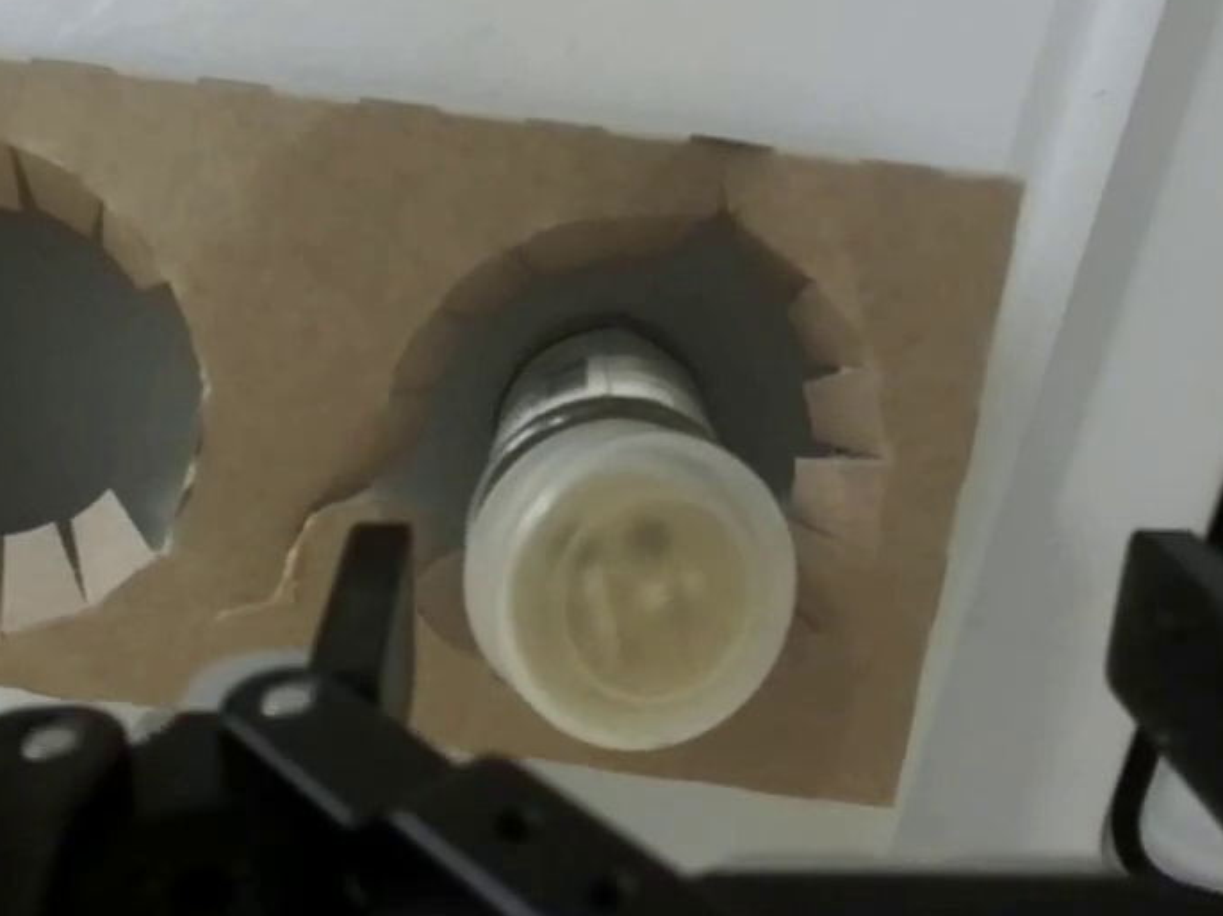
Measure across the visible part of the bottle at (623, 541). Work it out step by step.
Physical size ~ 4.5 cm
Endpoints: (477, 648), (740, 458)
Size in pixels = sqrt((740 - 477)**2 + (648 - 458)**2) = 324 px
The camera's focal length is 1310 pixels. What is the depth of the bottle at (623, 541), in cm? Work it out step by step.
Depth = focal length * physical size / size in pixels = 1310 * 4.5 / 324 = 18.2 cm
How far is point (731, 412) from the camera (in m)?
0.22
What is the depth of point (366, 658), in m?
0.12
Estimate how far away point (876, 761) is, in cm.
22.3
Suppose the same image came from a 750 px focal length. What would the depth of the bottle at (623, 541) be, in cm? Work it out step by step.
Depth = focal length * physical size / size in pixels = 750 * 4.5 / 324 = 10.4 cm
